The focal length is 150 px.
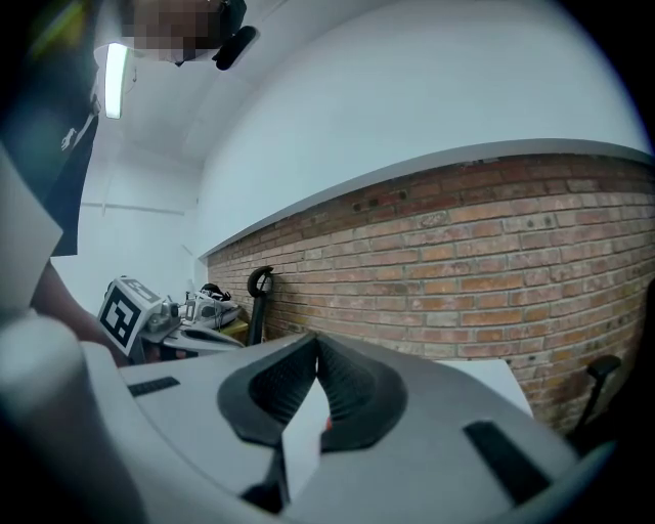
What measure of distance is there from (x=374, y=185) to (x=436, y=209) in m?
0.259

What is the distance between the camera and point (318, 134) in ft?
1.872

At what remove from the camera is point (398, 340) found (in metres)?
0.521

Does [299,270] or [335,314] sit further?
[299,270]

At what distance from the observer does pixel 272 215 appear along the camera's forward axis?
762 millimetres

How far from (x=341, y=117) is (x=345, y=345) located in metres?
0.774

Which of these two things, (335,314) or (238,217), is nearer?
(335,314)

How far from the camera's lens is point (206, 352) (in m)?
0.144

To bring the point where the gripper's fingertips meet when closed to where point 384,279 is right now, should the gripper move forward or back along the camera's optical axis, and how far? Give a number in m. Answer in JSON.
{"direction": "forward", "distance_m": 0.459}

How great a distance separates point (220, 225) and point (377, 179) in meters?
1.287

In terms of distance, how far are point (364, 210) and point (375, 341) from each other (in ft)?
1.769

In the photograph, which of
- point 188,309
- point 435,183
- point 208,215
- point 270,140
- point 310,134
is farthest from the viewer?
point 208,215

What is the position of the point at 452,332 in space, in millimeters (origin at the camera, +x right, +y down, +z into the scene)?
(436, 244, 412)

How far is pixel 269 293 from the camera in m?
0.841

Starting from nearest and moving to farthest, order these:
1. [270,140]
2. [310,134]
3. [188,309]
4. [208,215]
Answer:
[310,134], [270,140], [188,309], [208,215]

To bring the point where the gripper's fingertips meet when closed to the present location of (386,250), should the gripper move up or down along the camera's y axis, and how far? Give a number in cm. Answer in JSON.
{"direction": "up", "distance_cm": 9.3}

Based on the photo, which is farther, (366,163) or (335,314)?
(335,314)

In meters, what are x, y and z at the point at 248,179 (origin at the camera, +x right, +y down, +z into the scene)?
(-0.515, -0.545, 0.906)

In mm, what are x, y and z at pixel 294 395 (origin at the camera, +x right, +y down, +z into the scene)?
(-20, 86, 80)

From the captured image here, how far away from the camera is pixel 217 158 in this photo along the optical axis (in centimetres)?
143.8

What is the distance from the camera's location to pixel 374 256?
0.589 m

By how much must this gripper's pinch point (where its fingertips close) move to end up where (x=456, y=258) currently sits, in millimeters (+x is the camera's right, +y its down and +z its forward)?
(440, -61, 313)

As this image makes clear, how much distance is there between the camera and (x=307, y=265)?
78.5 cm

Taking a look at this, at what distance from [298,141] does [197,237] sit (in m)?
1.990

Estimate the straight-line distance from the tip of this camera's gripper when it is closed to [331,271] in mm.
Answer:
598

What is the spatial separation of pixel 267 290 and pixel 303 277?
24.0 cm

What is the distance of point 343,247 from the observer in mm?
669
